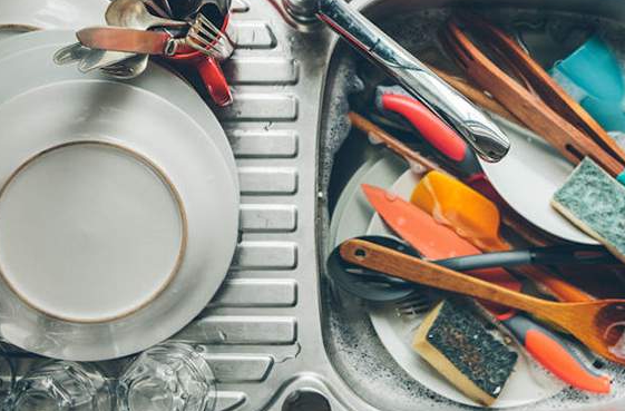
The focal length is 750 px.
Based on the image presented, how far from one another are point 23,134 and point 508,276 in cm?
44

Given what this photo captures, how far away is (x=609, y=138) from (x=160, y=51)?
41 centimetres

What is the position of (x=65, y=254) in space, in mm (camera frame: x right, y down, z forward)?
(-187, 37, 570)

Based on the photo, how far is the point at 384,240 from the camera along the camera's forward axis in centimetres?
68

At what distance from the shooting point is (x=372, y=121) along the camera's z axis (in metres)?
0.71

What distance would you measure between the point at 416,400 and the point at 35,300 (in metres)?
0.35

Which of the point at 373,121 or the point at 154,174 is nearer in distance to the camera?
the point at 154,174

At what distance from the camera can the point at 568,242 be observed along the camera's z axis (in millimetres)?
677

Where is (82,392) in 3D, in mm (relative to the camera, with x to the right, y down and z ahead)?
(-185, 151, 607)

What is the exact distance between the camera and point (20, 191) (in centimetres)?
56

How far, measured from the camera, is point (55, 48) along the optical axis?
1.81ft

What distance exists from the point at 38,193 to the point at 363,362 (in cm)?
33

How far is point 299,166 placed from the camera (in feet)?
2.12

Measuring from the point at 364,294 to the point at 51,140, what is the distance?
0.29 meters

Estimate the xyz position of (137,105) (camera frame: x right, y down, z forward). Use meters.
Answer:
(-0.13, -0.07, 0.55)

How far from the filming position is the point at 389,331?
0.70m

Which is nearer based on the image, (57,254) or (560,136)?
(57,254)

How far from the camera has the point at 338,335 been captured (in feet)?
2.32

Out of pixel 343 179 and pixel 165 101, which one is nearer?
pixel 165 101

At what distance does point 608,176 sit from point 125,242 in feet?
1.36

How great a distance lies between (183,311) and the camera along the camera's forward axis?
0.58 meters
